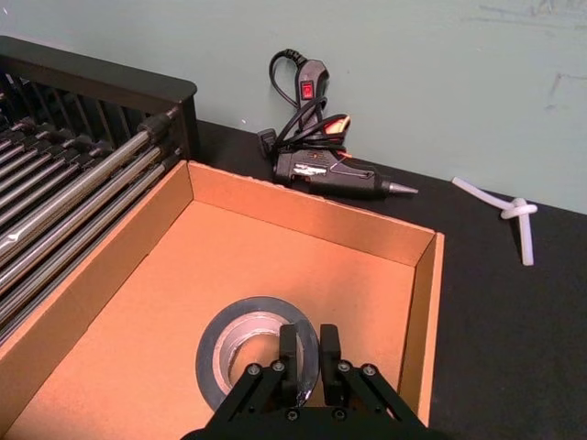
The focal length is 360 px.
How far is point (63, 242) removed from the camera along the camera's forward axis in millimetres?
210

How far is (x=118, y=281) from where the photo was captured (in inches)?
9.49

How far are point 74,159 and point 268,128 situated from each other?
17.7 cm

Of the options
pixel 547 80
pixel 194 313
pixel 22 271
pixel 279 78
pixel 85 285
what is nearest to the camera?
pixel 22 271

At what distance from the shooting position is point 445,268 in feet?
0.899

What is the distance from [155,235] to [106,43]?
0.251 meters

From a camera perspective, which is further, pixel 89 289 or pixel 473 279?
pixel 473 279

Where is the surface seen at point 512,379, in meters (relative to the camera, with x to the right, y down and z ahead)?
(0.131, 0.093, 0.216)

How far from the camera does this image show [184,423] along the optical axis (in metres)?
0.191

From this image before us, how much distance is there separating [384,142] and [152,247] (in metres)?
0.225

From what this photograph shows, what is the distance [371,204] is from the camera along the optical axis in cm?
31.9

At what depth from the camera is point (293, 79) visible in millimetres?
328

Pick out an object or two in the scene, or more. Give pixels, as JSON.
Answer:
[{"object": "silver tape", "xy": [214, 354]}]

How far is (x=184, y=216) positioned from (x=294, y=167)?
101 millimetres

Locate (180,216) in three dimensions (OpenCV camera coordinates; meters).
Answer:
(-0.095, -0.007, 0.296)

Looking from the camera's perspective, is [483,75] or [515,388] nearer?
[515,388]

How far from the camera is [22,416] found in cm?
18.9

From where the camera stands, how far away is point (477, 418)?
7.88 inches
